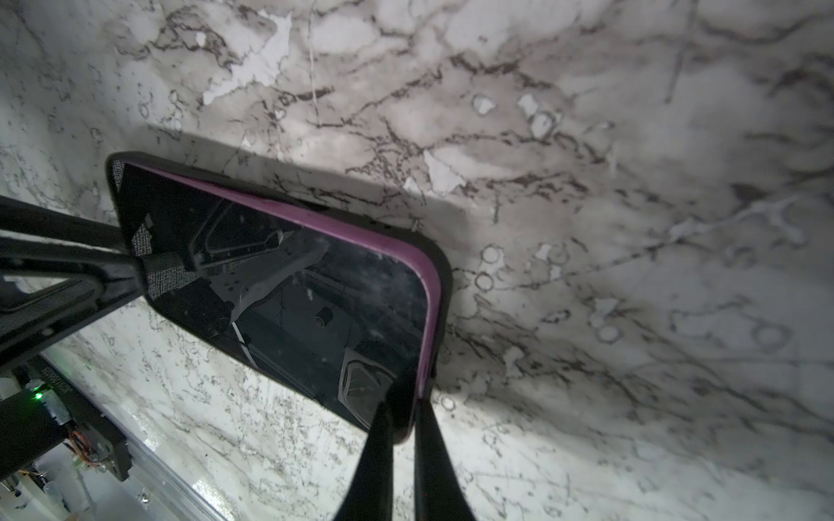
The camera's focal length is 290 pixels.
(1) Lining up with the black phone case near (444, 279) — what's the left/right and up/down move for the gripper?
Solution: Right: 12 millimetres; up: 43 millimetres
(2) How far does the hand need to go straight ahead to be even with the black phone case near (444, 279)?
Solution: 10 millimetres
